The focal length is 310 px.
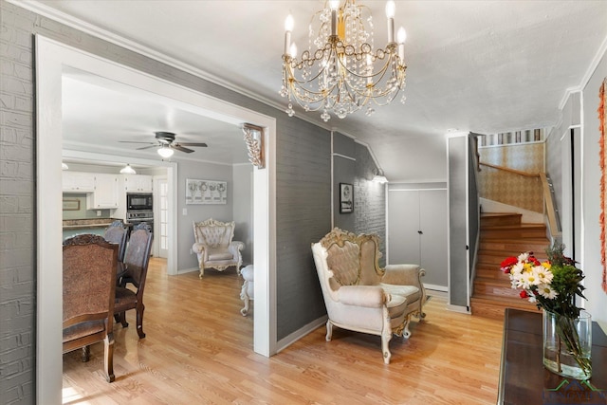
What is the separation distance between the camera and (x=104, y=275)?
8.07ft

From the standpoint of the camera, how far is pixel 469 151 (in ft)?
13.5

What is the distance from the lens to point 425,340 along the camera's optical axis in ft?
10.5

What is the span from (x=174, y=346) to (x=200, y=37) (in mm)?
2752

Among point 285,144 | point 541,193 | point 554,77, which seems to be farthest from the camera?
point 541,193

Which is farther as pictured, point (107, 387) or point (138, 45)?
point (107, 387)

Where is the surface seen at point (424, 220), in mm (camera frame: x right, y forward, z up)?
(2238, 5820, -334)

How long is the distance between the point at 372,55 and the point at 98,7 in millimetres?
1322

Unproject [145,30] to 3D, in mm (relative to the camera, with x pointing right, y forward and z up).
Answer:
(-863, 1718, 938)

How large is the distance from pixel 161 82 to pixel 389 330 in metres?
2.64

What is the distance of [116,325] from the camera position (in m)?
3.64

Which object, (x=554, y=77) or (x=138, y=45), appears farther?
(x=554, y=77)

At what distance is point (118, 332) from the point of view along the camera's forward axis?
11.3ft

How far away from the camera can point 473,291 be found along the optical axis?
4258 millimetres

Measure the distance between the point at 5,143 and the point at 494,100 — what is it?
11.4ft

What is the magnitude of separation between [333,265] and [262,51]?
81.4 inches

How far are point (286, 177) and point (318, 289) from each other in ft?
4.59

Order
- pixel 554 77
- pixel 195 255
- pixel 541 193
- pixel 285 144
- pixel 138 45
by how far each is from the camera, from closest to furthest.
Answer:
pixel 138 45 < pixel 554 77 < pixel 285 144 < pixel 541 193 < pixel 195 255

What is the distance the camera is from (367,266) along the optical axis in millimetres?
3564

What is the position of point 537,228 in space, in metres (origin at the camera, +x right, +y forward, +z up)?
(3.71, 4.99, -0.41)

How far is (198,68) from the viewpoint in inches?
86.9

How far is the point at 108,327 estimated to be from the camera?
254 cm

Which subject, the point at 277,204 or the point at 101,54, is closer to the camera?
the point at 101,54
